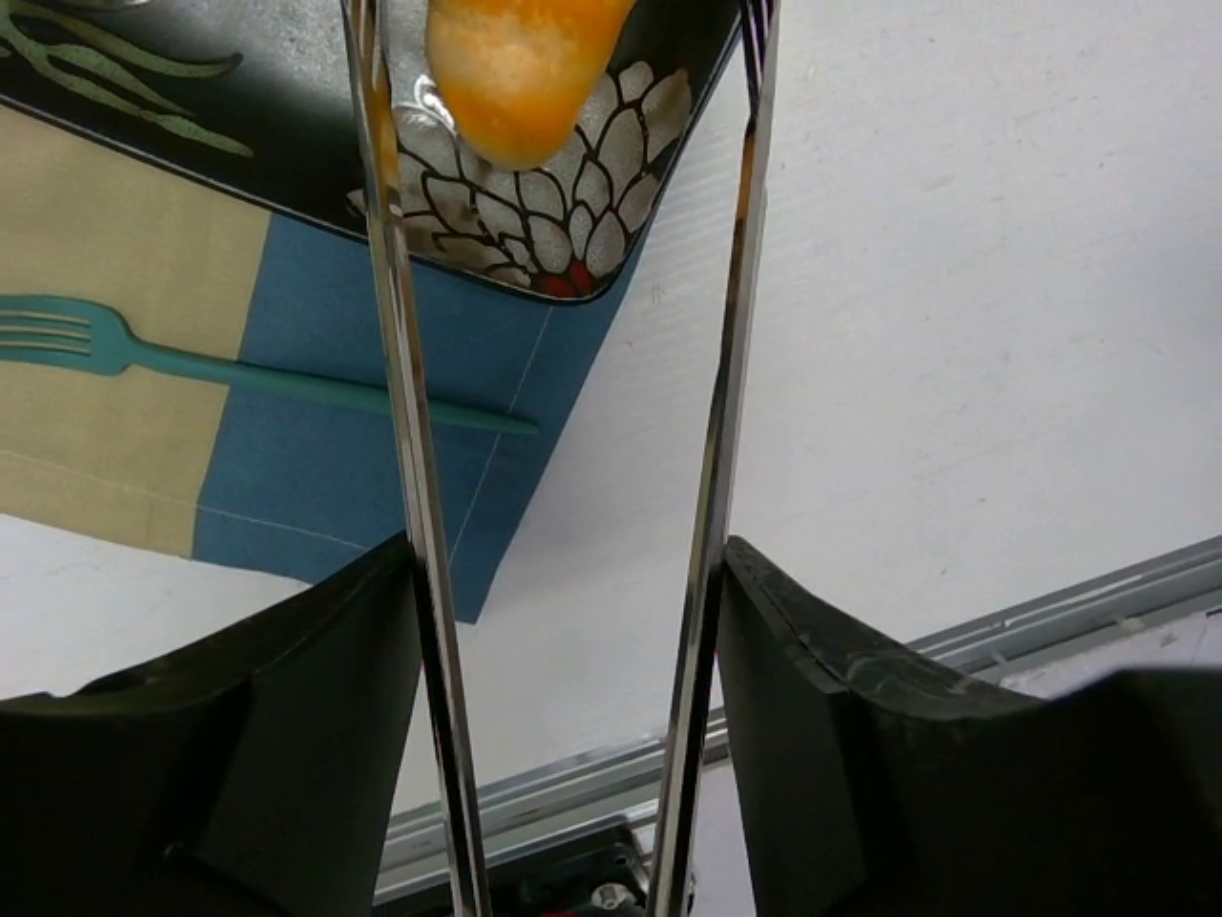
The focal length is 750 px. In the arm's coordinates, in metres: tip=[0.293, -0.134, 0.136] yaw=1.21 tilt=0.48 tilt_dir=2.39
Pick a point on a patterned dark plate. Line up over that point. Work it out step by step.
Patterned dark plate: at (631, 172)
Spot straight below the gripper: (516, 363)
Gap right in the picture ≈ 0.033 m
Gap up in the picture ≈ 0.063 m
Picture right, in the arm's axes = (cos(yaw), sin(yaw)) = (cos(1.21), sin(1.21)) = (0.353, 0.936)
Picture up, in the arm's axes = (-sin(yaw), cos(yaw)) = (-0.936, 0.353)
Move = gap right * picture right + gap up * picture up = 0.033 * (0.353, 0.936) + 0.063 * (-0.936, 0.353) = (-0.047, 0.053) m
Target = tip + move = (0.293, -0.134) + (-0.047, 0.053) = (0.246, -0.081) m
Distance to move = sqrt((-0.047)^2 + 0.053^2) = 0.071 m
Already lined up (within 0.02 m)? 0.071 >= 0.02, so no
